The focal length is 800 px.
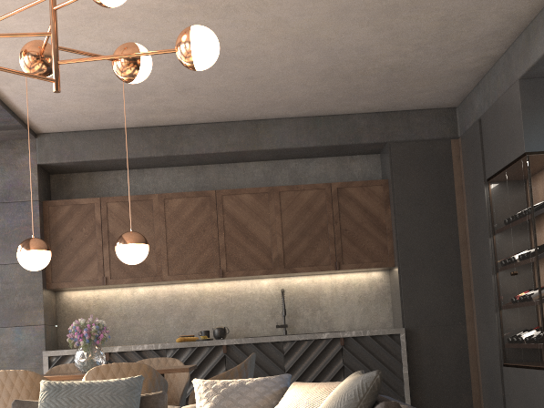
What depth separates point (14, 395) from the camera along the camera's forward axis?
471cm

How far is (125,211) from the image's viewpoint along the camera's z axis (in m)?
7.87

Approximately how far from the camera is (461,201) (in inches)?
307

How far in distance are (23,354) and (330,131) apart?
11.9 ft

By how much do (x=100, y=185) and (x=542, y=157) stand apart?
4.33 meters

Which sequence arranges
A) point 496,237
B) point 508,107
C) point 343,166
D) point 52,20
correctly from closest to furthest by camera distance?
point 52,20 → point 508,107 → point 496,237 → point 343,166

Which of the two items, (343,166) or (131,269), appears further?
(343,166)

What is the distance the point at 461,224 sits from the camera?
7.76 metres

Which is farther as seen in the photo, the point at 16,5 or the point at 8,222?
the point at 8,222

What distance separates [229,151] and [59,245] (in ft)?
6.18

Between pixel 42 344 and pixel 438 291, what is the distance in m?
3.79

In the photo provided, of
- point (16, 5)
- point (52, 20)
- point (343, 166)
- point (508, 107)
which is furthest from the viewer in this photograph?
point (343, 166)

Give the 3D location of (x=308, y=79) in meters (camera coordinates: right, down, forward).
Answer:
(0.30, -1.03, 6.84)

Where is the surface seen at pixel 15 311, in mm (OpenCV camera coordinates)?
(-2443, 1014, 7533)

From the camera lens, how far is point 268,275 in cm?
785

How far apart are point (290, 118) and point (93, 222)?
2.16 m

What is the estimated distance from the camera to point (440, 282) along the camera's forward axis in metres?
7.65

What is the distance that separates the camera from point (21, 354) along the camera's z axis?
294 inches

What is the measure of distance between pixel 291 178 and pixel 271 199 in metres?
0.50

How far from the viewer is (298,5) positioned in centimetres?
536

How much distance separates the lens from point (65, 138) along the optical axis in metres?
7.83

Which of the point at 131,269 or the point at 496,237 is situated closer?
the point at 496,237

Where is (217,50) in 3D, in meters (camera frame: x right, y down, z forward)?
(-0.24, -0.65, 3.52)
